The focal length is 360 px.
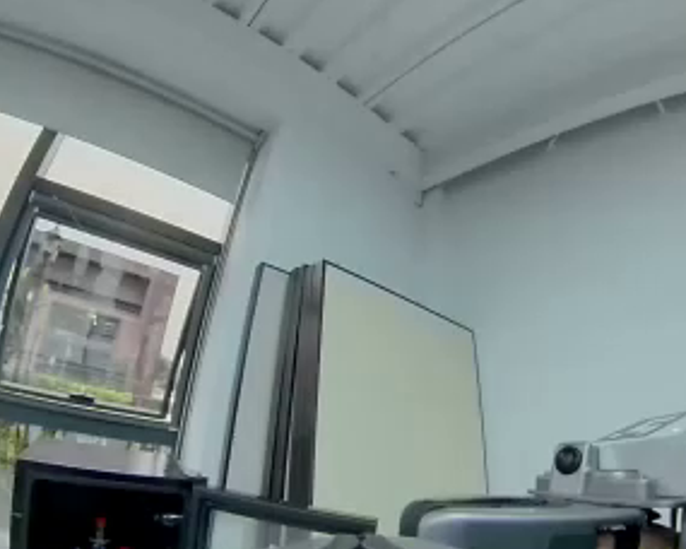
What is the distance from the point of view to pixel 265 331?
1.34 meters

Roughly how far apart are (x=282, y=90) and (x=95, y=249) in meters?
1.13

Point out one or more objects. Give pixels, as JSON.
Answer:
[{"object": "windows", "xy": [80, 323]}]

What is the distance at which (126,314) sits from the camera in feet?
4.75

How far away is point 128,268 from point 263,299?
65.9 centimetres

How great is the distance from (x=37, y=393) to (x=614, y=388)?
2.20 m

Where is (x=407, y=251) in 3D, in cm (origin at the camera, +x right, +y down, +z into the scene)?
(36.3, -13.4, 206.2)

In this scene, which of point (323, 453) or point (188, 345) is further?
point (188, 345)

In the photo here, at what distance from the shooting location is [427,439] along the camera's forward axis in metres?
1.19

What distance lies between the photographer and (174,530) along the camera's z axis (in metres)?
0.63

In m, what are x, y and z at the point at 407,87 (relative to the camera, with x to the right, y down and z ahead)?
(0.323, -0.979, 1.865)

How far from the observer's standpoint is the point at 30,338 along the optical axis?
1186 mm

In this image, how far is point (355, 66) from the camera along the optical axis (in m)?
1.82

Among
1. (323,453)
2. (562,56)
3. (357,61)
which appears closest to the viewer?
(323,453)

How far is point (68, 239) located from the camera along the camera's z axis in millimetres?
1374

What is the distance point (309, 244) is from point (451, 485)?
1178 mm

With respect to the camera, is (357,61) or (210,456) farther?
(357,61)

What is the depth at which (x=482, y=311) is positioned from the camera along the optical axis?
168.7cm
